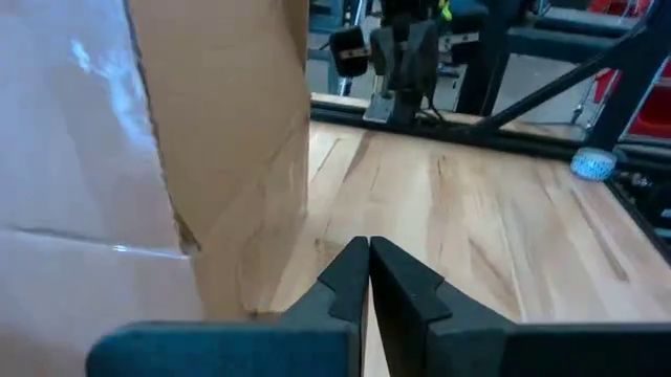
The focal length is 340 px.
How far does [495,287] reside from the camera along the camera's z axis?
37.0 cm

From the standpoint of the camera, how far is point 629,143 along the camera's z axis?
0.676m

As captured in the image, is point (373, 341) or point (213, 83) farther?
point (373, 341)

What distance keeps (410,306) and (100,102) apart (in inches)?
5.11

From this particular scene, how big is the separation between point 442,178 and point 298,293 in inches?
12.95

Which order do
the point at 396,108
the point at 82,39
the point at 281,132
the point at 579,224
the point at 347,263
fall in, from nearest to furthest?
the point at 347,263
the point at 82,39
the point at 281,132
the point at 579,224
the point at 396,108

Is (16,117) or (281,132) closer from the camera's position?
(16,117)

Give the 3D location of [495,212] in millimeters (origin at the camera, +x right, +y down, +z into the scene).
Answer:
(229, 30, 493)

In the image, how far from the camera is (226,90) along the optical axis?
7.40 inches

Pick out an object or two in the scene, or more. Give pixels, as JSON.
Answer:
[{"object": "box wall", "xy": [219, 136]}]

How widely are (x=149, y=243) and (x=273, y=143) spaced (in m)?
0.141

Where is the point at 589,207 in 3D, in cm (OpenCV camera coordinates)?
(38.9, 2.5, 52.0)

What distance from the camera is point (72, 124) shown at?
0.129 meters

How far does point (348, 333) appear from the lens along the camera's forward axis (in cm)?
3.5

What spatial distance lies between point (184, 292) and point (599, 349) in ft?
0.578

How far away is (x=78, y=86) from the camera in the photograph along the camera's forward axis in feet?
0.400

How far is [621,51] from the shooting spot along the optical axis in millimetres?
555

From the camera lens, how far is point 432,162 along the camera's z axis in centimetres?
60.5
